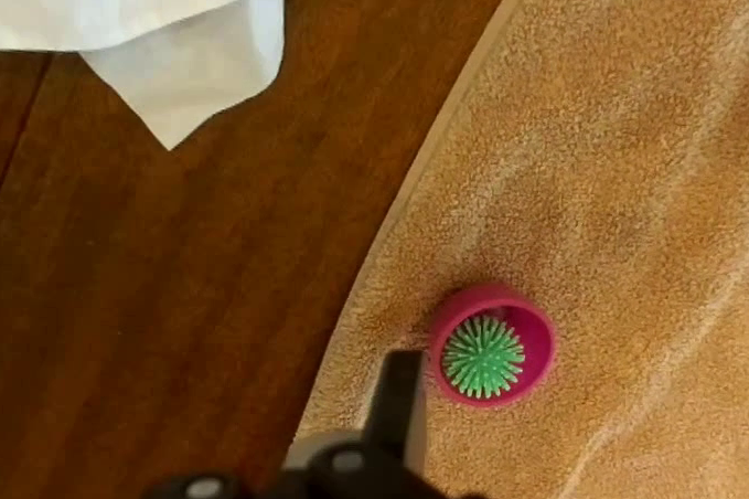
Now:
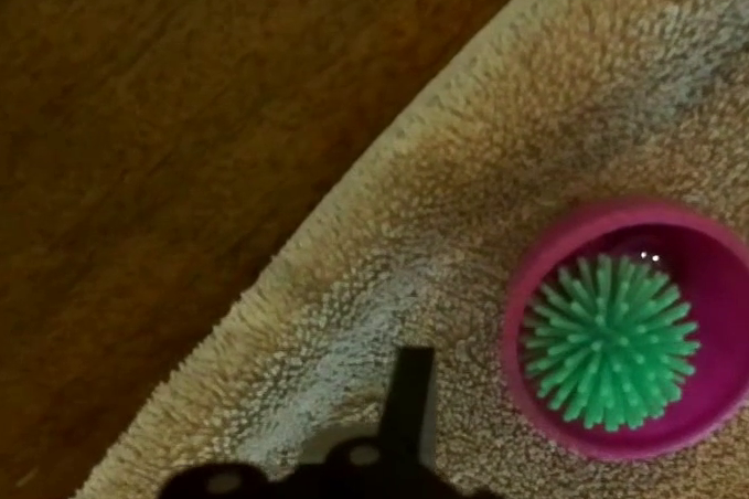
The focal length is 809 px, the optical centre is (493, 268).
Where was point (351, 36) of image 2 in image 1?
[314, 267]
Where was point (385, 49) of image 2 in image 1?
[332, 265]
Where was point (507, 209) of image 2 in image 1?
[417, 311]
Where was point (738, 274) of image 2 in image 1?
[526, 312]
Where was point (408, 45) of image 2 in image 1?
[342, 260]
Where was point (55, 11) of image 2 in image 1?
[181, 312]
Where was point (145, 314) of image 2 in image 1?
[266, 416]
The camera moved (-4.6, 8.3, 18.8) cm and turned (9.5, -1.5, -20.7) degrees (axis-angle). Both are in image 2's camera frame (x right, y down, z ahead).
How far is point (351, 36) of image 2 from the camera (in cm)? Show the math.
Match in image 1: (314, 267)
Lens distortion: small
Without the rotation = (314, 267) rotated by (-9.5, 1.5, 20.7) degrees = (322, 339)
Parallax in y = 339 - 36 = 303 px
Pixels from centre = 339 - 268 = 71 px
Depth = (focal length * move down - pixels from centre * move ahead) / parallax = (809 * 8.3 - 71 * 18.8) / 303 = (6714.7 - 1334.8) / 303 = 5379.9 / 303 = 17.8 cm
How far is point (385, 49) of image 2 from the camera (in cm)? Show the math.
Match in image 1: (332, 265)
Lens distortion: small
Without the rotation = (332, 265) rotated by (-9.5, 1.5, 20.7) degrees = (340, 344)
Parallax in y = 344 - 49 = 295 px
Pixels from centre = 344 - 268 = 76 px
Depth = (focal length * move down - pixels from centre * move ahead) / parallax = (809 * 8.3 - 76 * 18.8) / 295 = (6714.7 - 1428.8) / 295 = 5285.9 / 295 = 17.9 cm
